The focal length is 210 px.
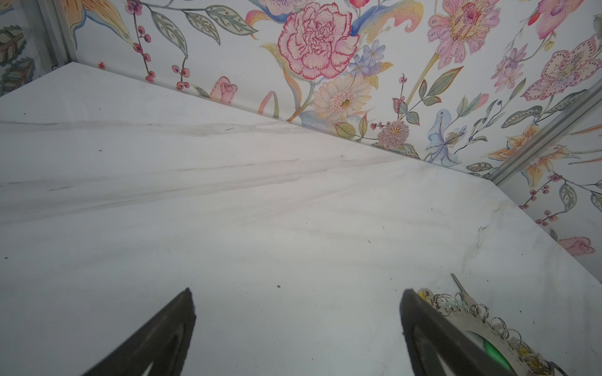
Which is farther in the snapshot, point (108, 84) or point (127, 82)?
point (127, 82)

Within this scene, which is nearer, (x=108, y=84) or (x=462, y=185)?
(x=108, y=84)

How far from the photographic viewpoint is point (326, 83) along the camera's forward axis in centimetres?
48.1

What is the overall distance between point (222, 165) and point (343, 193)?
0.204m

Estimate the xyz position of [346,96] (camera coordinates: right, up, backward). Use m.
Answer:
(0.117, 0.192, -0.505)

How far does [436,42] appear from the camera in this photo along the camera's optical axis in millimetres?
452

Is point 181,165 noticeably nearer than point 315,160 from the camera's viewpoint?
Yes

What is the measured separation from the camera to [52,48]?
364mm

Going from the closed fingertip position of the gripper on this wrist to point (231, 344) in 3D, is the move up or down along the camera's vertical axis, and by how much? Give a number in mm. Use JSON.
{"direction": "down", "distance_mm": 75}

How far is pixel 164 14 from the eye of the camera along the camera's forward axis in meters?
0.372

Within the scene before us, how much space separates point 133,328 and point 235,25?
0.443 metres

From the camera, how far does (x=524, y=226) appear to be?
0.545m

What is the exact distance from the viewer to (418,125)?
58.3cm

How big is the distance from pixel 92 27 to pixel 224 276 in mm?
479

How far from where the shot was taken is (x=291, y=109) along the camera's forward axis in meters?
0.510

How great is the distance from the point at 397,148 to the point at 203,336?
2.045 feet

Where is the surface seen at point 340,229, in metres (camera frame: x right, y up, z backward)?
(0.062, -0.064, -0.310)

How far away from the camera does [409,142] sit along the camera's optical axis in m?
0.616

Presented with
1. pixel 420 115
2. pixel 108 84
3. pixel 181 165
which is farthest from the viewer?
pixel 420 115

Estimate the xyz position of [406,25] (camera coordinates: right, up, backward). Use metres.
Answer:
(0.219, 0.295, -0.425)

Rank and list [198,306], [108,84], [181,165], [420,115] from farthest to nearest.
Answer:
1. [420,115]
2. [108,84]
3. [181,165]
4. [198,306]

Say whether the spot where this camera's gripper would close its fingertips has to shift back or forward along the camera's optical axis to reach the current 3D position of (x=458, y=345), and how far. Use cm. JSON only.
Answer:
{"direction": "back", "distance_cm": 3.0}

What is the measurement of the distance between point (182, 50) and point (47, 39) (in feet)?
0.678

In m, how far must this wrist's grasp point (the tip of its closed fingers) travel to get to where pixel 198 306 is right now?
0.135

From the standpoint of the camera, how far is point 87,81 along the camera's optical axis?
0.339 meters

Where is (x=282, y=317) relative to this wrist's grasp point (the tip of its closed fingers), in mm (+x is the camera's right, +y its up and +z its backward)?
(-14, -70, -108)

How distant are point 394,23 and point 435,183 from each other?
1.158ft
